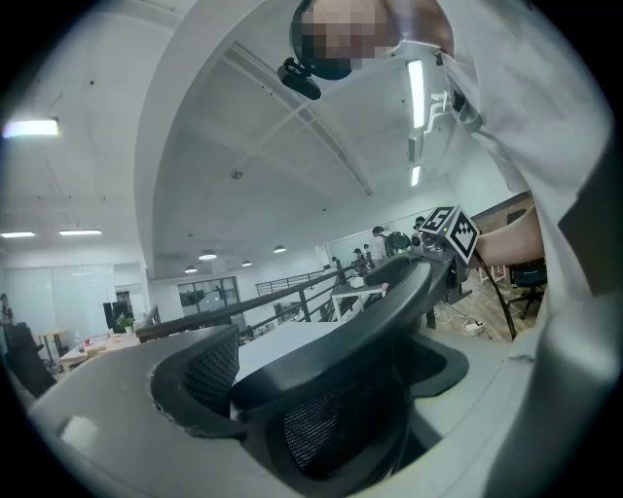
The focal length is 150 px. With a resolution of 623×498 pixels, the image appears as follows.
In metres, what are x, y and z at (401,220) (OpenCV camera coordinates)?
(3.012, -1.019, 4.597)

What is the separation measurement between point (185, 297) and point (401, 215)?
32.031ft

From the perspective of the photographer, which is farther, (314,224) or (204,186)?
(314,224)

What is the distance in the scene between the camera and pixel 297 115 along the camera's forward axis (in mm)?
1684

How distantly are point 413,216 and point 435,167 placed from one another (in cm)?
173.1

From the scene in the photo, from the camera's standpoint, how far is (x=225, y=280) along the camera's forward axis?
20.883 feet

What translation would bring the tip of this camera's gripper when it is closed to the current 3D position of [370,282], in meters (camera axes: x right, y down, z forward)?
(0.108, 0.015, 0.179)

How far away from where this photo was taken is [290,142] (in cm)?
229.9

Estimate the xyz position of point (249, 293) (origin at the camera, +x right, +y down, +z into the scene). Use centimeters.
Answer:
(-293.5, 198.7, 623.4)

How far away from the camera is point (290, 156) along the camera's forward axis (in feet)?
8.646

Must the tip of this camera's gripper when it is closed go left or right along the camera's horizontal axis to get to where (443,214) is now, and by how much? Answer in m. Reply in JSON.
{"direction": "right", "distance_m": 0.218}

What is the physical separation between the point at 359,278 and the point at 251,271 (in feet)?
18.940

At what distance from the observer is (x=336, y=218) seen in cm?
550.5

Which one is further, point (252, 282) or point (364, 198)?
point (252, 282)

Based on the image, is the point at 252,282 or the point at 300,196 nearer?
the point at 300,196

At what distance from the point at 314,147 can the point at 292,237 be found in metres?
4.078

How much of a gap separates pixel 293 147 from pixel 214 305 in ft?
24.476

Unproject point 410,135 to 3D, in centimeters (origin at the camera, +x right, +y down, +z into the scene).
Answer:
(159.3, -189.9, 181.5)

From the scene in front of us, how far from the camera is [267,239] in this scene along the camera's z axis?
6.604m

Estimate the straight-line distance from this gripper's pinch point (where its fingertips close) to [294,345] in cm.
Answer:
82.6

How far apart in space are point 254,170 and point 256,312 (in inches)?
266.09

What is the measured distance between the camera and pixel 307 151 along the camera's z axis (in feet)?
8.522

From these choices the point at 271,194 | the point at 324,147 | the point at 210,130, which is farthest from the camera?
the point at 271,194

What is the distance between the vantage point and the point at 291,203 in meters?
4.552

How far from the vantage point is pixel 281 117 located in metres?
1.768

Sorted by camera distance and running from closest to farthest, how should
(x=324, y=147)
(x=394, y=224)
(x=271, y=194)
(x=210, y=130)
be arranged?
(x=210, y=130) < (x=324, y=147) < (x=271, y=194) < (x=394, y=224)

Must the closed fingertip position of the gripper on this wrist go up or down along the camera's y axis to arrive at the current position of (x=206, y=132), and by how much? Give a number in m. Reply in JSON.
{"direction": "up", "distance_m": 1.831}
